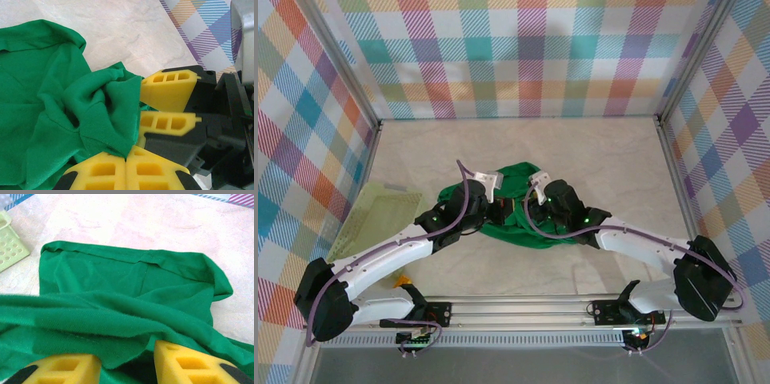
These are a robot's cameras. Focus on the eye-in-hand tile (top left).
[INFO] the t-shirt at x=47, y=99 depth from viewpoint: 7.7 inches
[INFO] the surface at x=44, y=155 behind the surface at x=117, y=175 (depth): 4.0 inches
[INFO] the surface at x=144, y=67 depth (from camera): 16.9 inches
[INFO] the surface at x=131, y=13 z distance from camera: 20.0 inches
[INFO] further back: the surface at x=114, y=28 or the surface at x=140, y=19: The surface at x=140, y=19
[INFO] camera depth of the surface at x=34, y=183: 6.7 inches
